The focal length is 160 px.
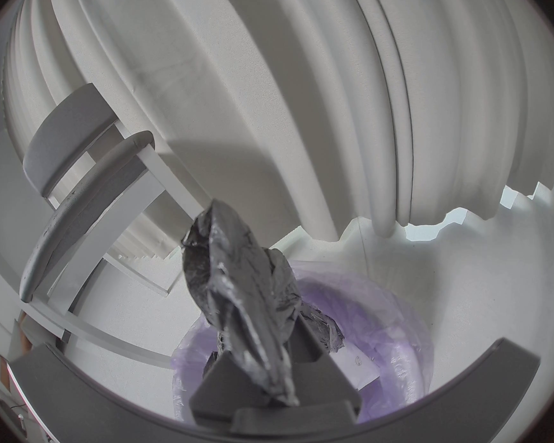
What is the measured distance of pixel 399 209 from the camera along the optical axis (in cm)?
32.4

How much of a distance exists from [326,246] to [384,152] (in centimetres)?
28.8

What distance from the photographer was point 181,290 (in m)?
0.58

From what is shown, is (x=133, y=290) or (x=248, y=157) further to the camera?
(x=133, y=290)

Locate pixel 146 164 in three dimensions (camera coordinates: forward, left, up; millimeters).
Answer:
(192, 188, 81)

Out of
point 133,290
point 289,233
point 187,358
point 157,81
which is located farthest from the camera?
point 133,290

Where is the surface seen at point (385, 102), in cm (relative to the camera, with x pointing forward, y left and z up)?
(18.0, -15.8, 16.9)

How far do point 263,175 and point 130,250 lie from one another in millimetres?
1129

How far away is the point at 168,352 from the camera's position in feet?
1.29

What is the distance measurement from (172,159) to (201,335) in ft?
1.06

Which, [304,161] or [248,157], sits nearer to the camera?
[304,161]

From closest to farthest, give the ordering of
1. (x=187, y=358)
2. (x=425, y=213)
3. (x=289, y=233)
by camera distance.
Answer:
(x=187, y=358), (x=425, y=213), (x=289, y=233)

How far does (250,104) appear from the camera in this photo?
0.25 meters

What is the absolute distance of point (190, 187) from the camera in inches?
13.69

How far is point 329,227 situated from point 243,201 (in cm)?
21.9

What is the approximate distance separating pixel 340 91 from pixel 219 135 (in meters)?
0.25

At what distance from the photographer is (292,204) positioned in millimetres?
419

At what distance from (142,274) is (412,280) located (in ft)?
4.09

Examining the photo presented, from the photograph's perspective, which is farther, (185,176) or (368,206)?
(368,206)

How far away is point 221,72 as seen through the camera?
0.23 meters

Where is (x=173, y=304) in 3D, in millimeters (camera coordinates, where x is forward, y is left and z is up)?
(541, 400, -328)

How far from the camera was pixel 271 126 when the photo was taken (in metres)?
0.26

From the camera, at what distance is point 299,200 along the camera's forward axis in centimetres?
37.1
